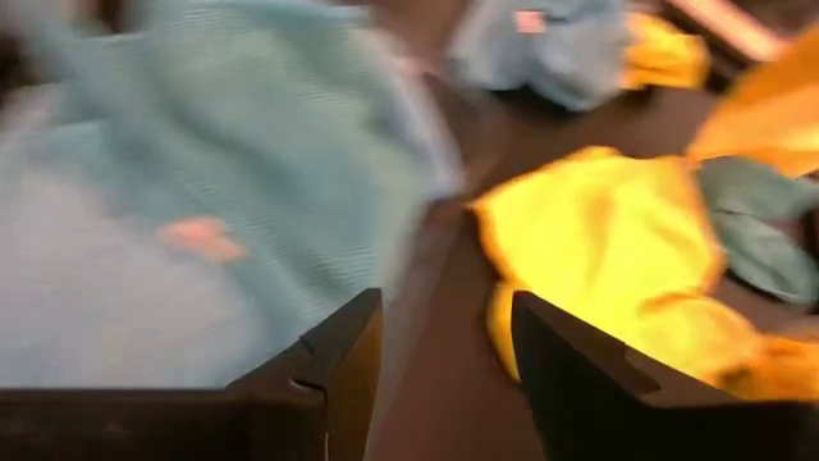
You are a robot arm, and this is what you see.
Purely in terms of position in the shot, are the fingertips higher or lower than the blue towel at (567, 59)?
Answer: lower
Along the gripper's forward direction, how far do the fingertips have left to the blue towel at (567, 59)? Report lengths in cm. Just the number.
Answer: 30
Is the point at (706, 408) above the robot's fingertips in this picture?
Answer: no
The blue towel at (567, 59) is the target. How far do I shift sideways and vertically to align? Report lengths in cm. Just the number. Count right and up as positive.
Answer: 12, 7
